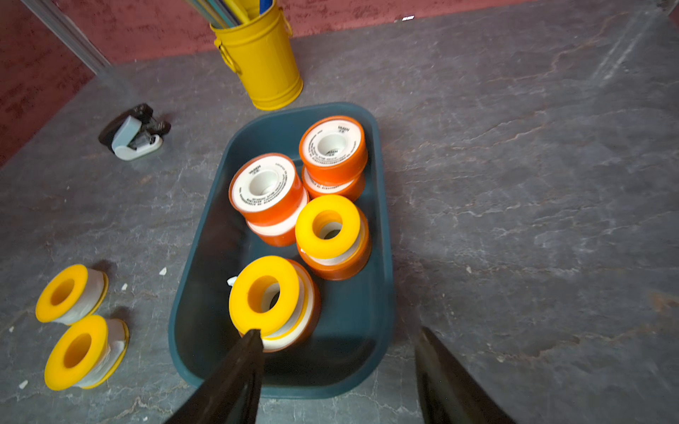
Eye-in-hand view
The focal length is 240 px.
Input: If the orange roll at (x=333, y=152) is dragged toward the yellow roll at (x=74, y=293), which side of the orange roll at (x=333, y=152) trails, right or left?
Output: right
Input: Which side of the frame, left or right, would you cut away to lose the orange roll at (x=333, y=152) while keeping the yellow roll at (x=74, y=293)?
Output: right
